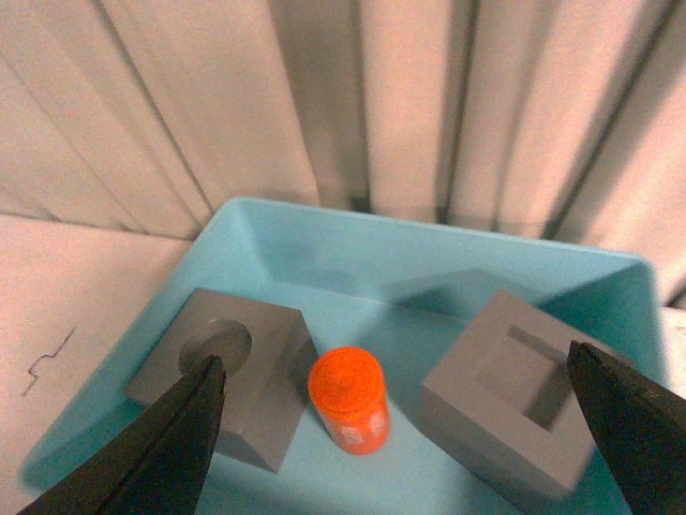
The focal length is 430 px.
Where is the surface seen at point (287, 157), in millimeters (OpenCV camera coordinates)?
(-44, -84, 340)

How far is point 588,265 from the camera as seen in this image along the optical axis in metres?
0.289

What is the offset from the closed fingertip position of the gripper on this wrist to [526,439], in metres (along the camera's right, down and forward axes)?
(0.089, 0.071, 0.124)

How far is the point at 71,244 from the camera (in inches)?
20.00

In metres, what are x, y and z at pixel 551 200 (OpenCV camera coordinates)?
(0.148, -0.044, 0.302)

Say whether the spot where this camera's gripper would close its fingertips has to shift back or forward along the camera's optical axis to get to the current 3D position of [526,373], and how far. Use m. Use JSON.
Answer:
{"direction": "forward", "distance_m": 0.152}

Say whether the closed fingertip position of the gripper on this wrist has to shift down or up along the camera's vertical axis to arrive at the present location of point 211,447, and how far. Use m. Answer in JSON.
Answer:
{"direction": "down", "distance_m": 0.018}

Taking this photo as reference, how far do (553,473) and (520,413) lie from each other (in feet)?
0.108

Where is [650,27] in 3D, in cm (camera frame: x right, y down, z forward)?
(15.5, -11.9, 21.5)

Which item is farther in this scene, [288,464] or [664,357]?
[288,464]

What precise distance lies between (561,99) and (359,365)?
19.3cm

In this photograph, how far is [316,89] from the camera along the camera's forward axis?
30.2cm

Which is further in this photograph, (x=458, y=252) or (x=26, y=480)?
(x=458, y=252)

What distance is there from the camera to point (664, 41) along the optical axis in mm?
211

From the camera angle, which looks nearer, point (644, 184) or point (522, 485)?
point (522, 485)

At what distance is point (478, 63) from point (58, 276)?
47.7 centimetres

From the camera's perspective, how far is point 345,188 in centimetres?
36.5

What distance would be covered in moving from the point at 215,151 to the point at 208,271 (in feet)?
0.323

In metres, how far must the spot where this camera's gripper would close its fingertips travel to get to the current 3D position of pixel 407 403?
0.248

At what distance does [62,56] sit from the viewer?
31.9 centimetres

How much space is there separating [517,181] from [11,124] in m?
0.448

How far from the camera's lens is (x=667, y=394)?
7.8cm

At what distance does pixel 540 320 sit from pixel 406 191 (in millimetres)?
132

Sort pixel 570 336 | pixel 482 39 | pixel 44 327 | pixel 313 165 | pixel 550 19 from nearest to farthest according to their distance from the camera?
pixel 550 19 < pixel 482 39 < pixel 570 336 < pixel 313 165 < pixel 44 327

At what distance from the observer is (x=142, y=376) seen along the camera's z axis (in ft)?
0.924

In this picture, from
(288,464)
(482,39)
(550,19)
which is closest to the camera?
(550,19)

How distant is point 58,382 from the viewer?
38.5 cm
